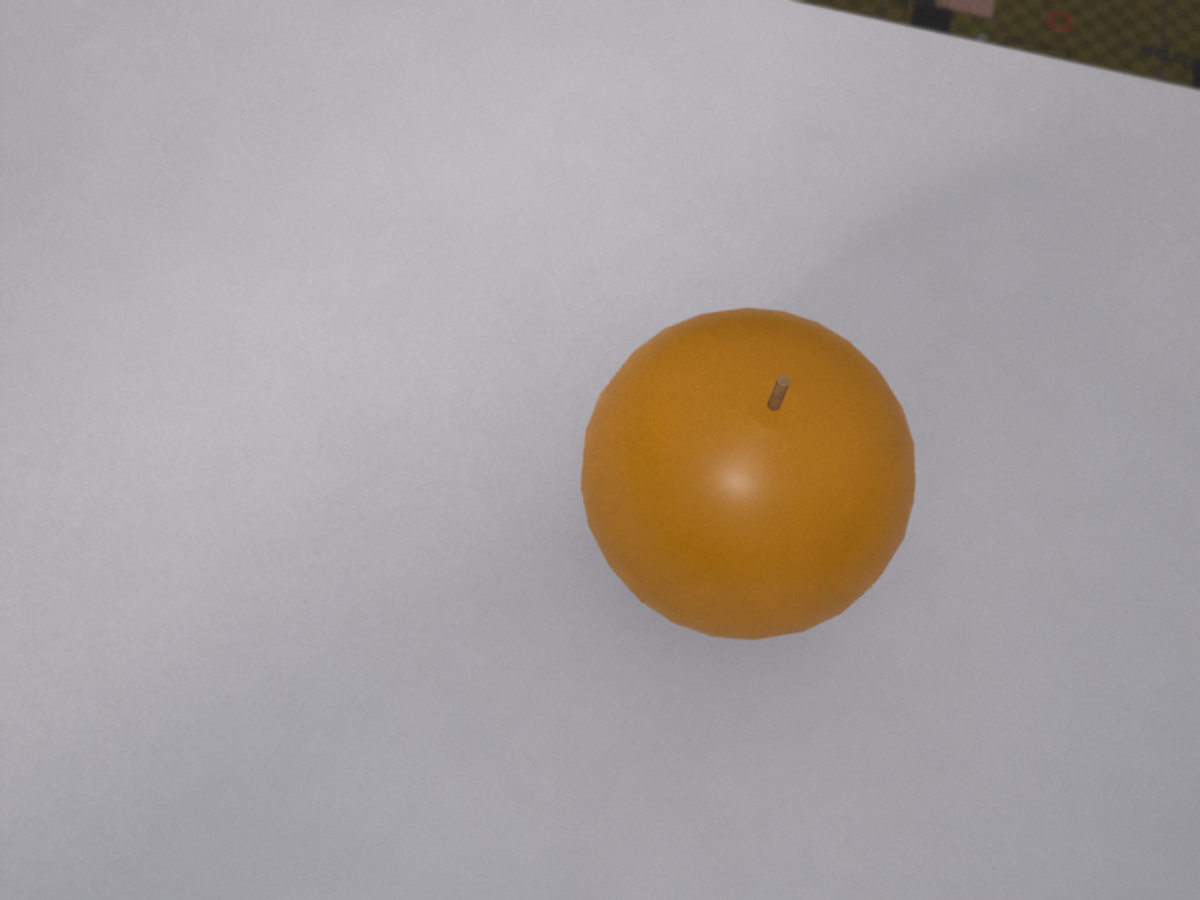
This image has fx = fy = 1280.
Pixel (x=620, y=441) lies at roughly 25.3 cm from the camera.
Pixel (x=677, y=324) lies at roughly 26.9 cm from the camera.
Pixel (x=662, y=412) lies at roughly 24.8 cm from the camera.
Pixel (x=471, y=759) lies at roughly 27.8 cm from the camera.
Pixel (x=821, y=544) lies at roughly 24.4 cm from the camera.
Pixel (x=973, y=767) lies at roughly 28.3 cm from the camera.
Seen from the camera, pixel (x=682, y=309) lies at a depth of 32.8 cm.
